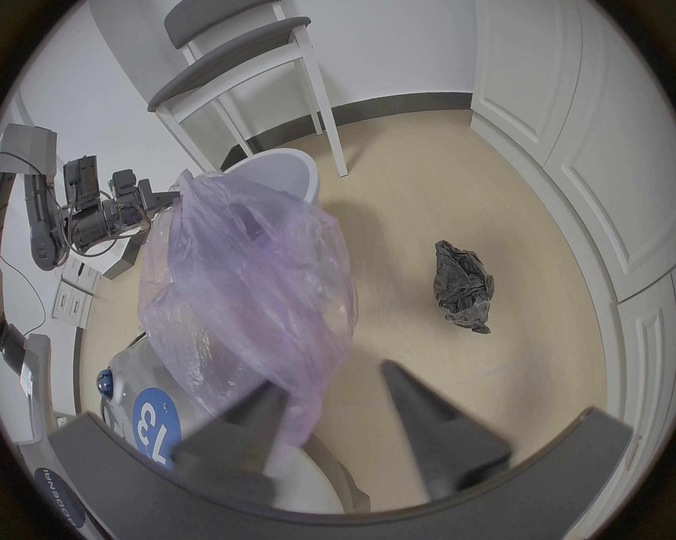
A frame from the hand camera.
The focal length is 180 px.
From the viewpoint of this photo, pixel (437, 291) is 22.8 centimeters away.
The z-distance from the camera to pixel (449, 262) is 18.8 centimeters.
When pixel (425, 355) and pixel (274, 113) are compared by distance to the camera, the closer is pixel (425, 355).
From the lens, pixel (361, 346) is about 32.2 centimeters away.
